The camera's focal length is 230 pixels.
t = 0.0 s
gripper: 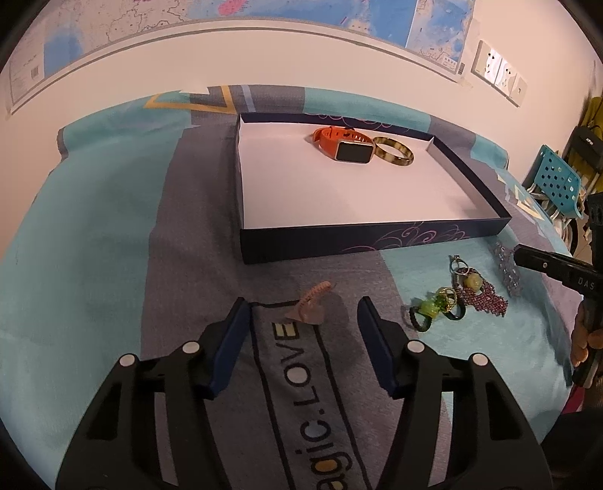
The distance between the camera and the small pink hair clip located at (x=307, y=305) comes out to 12.0 centimetres.
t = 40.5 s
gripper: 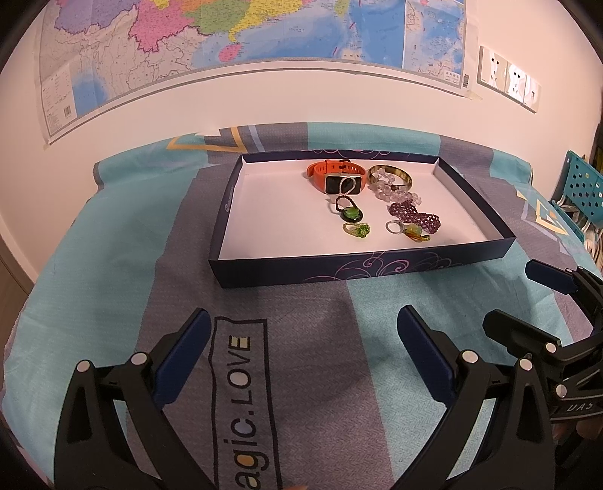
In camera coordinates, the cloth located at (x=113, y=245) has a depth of 20.1 centimetres.
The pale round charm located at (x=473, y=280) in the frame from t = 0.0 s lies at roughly 15.2 centimetres from the camera.
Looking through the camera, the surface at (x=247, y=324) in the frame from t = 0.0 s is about 11.3 centimetres away.
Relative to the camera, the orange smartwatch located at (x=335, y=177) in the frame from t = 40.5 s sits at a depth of 24.6 centimetres.
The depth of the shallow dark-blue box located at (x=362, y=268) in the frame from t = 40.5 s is 16.8 centimetres.
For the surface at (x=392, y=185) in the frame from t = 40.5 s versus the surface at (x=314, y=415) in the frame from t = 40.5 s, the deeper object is the surface at (x=392, y=185) in the frame from t = 40.5 s.
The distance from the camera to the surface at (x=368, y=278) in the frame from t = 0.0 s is 15.1 centimetres.
